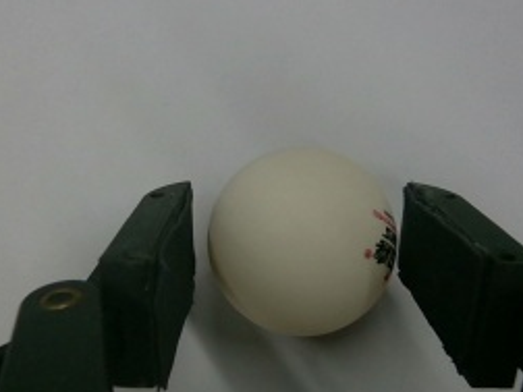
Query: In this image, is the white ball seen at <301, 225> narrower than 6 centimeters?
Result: Yep
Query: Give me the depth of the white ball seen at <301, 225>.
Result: Approximately 7.9 centimeters
